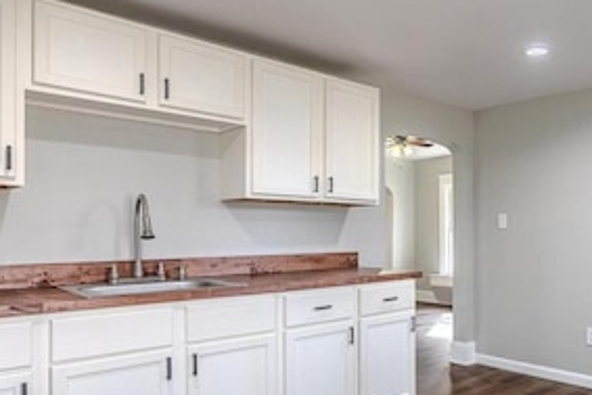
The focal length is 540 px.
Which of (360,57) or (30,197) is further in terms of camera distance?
(360,57)

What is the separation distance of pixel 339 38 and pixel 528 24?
107 cm

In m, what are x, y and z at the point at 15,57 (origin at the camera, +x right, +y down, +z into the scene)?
(-1.05, -0.55, 2.58)

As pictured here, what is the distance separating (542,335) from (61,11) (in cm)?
377

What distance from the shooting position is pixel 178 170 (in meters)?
3.29

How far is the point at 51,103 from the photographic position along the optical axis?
9.39ft

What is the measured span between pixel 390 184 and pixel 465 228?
3.98 meters

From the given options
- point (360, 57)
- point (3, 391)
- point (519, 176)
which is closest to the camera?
point (3, 391)

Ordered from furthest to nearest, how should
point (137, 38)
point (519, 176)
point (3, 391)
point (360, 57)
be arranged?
point (519, 176)
point (360, 57)
point (137, 38)
point (3, 391)

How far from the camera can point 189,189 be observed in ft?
10.9

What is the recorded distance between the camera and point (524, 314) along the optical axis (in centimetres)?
420

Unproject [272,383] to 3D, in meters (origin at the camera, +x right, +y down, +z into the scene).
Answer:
(-0.09, 0.95, 2.80)

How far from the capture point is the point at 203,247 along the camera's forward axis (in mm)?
3357

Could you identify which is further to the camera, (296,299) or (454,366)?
(454,366)

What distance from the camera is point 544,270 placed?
13.3 feet

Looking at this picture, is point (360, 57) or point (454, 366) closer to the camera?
point (360, 57)

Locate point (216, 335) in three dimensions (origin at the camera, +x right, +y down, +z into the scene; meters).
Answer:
(-0.33, 0.65, 2.66)

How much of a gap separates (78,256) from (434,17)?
2129mm

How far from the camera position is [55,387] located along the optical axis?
2.31 metres

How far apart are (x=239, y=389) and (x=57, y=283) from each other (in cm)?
99

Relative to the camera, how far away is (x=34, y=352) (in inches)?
90.3

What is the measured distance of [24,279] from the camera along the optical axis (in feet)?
9.34

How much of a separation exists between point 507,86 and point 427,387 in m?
2.43
